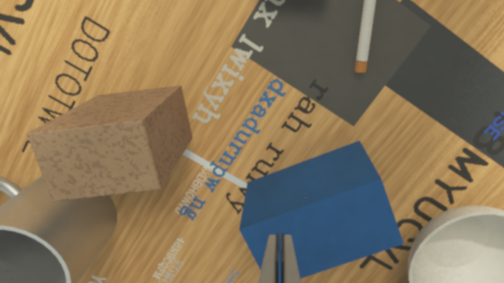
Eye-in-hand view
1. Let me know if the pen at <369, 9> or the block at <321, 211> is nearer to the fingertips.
the block
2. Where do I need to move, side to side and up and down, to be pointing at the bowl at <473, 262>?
18.6 cm right / 12.9 cm down
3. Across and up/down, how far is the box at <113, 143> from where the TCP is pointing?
9.8 cm left / 3.2 cm up
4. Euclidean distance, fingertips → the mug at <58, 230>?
18.3 cm
